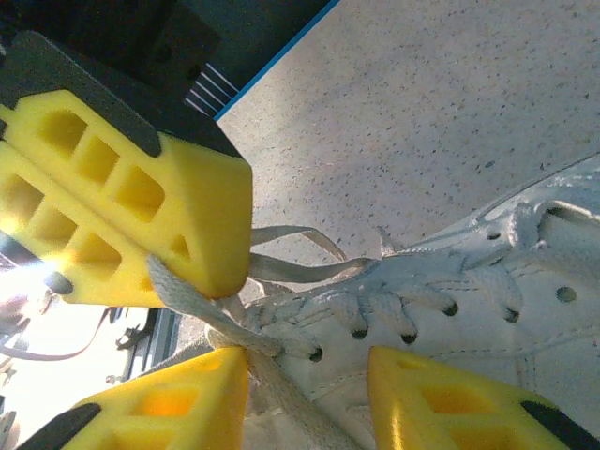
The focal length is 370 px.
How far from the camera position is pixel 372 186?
0.262m

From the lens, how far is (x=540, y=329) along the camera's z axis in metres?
0.087

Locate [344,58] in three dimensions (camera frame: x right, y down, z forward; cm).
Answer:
(4.6, -18.3, 39.3)

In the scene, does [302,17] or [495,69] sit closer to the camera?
[495,69]

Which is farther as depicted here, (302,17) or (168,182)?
(302,17)

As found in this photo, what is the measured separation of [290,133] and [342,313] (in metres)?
0.321

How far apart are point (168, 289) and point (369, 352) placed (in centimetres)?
5.0

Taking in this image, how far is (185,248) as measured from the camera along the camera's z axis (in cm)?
8.6

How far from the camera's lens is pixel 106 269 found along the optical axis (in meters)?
0.093

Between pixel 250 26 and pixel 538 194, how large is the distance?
56.3 cm

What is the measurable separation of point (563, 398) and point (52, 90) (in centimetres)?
14.0

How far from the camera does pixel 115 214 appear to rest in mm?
84

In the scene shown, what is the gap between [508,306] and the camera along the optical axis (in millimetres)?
90

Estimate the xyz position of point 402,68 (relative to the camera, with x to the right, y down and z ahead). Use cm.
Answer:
(8.6, -13.5, 30.9)

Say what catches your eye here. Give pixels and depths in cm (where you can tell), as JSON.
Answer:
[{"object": "shoe", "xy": [469, 300], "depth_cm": 9.4}, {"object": "lace strand", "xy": [202, 300]}]

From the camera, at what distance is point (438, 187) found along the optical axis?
0.221m

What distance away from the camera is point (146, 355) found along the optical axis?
1.218 ft

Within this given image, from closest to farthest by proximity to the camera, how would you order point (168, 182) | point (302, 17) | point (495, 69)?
point (168, 182) → point (495, 69) → point (302, 17)
